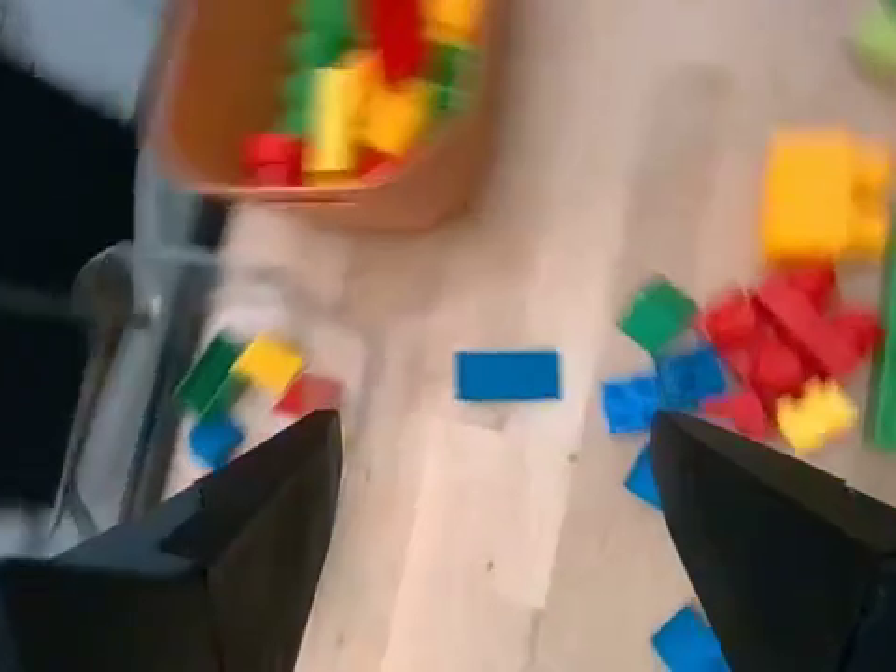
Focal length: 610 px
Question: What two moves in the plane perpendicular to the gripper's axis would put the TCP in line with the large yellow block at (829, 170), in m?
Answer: In the gripper's frame, pointing the fingers straight at the large yellow block at (829, 170) calls for a shift of 0.201 m right and 0.032 m up.

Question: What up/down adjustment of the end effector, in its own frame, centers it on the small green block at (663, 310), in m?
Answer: The up/down offset of the small green block at (663, 310) from the tool axis, in the gripper's own frame, is 0.050 m down.

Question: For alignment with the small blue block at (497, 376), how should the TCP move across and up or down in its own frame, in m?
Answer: To line the gripper up with the small blue block at (497, 376) in its own frame, it should move 0.025 m right and 0.101 m down.

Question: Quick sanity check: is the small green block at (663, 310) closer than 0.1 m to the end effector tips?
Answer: No

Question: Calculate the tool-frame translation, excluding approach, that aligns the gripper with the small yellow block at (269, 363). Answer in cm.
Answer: The gripper should go 13.5 cm left and 10.7 cm down.

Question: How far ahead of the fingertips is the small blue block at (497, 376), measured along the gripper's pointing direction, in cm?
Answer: 27.0 cm more.

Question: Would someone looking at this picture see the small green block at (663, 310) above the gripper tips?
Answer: Yes.

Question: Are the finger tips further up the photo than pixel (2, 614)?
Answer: Yes.

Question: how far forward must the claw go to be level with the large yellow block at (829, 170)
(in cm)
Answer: 24.4 cm or so.

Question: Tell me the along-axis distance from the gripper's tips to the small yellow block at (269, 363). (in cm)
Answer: Roughly 30.7 cm.

